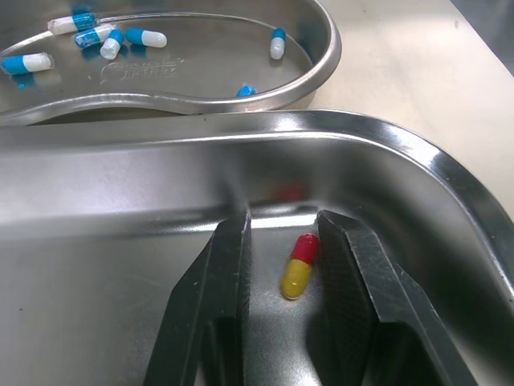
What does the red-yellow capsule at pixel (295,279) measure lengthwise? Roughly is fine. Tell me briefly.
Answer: About 2cm.
